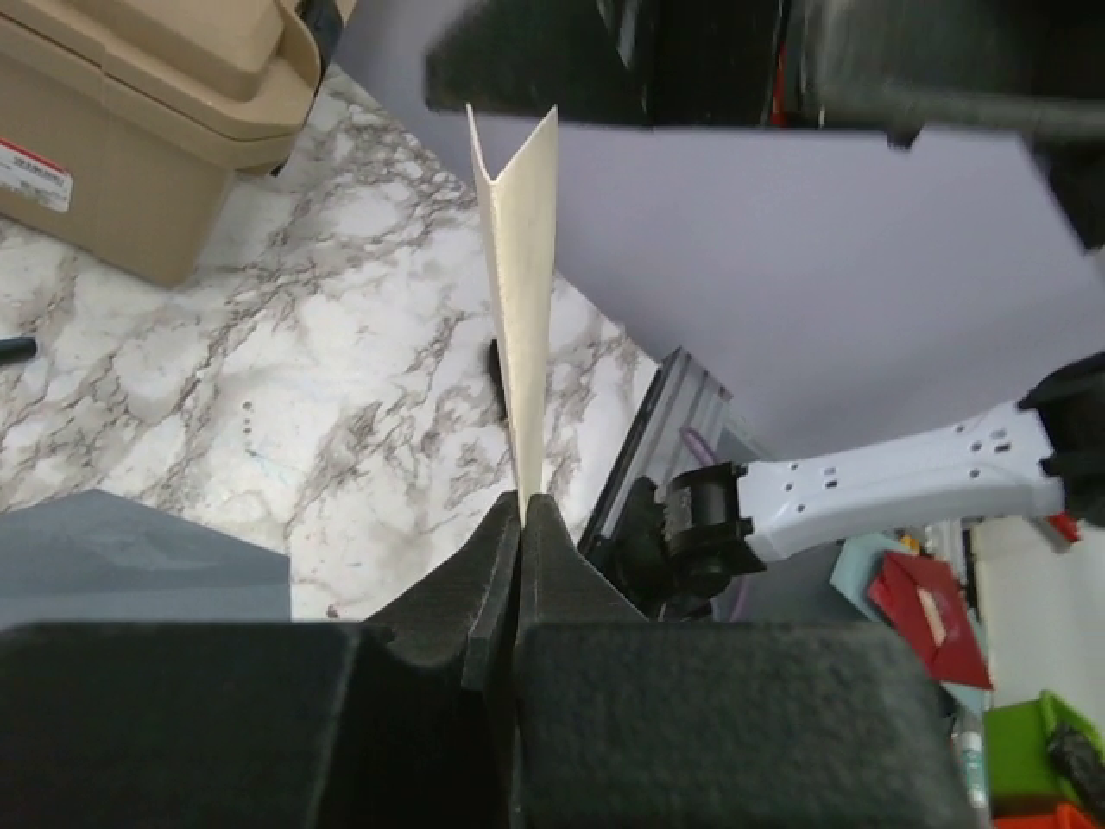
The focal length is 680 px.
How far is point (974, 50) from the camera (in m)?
0.108
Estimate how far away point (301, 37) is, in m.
0.366
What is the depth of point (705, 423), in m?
0.788
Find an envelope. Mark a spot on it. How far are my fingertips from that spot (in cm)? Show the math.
Where the fingertips would meet: at (527, 508), depth: about 14.9 cm
Envelope: at (915, 588), depth: about 82.2 cm
Forward = object depth - fingertip depth = 82.2 - 14.9 = 67.3 cm
Right of the fingertips: about 44.4 cm
Down from the fingertips: about 18.3 cm
Total distance = sqrt(forward^2 + right^2 + down^2) = sqrt(67.3^2 + 44.4^2 + 18.3^2) = 82.7 cm
